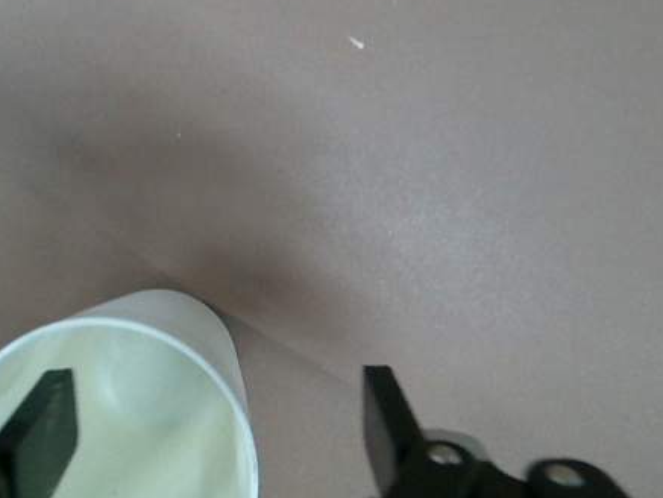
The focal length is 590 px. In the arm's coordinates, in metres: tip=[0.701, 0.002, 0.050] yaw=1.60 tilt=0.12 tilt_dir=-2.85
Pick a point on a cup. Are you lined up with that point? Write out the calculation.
Cup: pixel (164, 462)
Going straight down, the gripper lands at: (225, 355)
Error right in the picture ≈ -0.022 m
Error up in the picture ≈ -0.038 m
Picture right, in the arm's axes = (cos(yaw), sin(yaw)) = (cos(1.60), sin(1.60)) = (-0.029, 1.000)
Picture up, in the arm's axes = (-sin(yaw), cos(yaw)) = (-1.000, -0.029)
Move = error right × picture right + error up × picture up = -0.022 × (-0.029, 1.000) + (-0.038) × (-1.000, -0.029) = (0.039, -0.021) m
Target = tip + move = (0.701, 0.002) + (0.039, -0.021) = (0.740, -0.019) m
Distance to move = √(0.039² + (-0.021)²) = 0.044 m
Lined up (within 0.02 m)? 0.044 ≥ 0.02, so no
